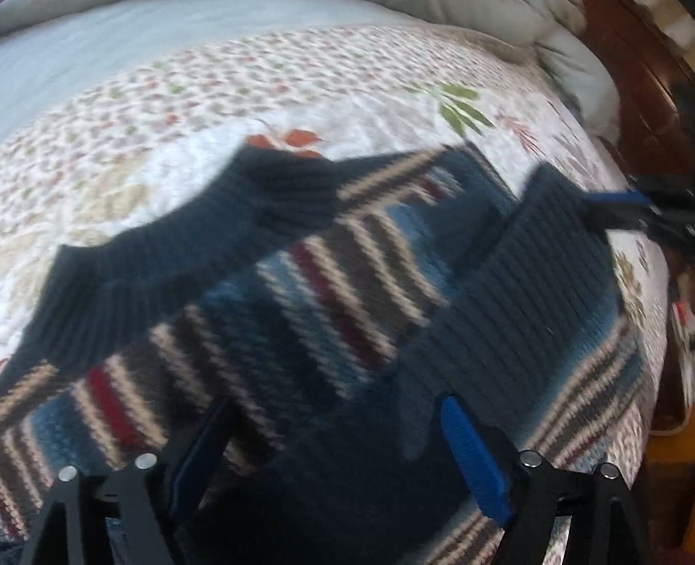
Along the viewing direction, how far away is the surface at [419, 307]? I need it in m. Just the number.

0.164

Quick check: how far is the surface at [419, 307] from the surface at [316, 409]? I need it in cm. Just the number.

7.7

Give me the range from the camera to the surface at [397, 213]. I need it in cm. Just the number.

18.5

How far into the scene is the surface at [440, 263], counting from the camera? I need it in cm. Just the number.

17.9

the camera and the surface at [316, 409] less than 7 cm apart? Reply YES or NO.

NO

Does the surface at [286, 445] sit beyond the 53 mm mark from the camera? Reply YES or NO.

YES

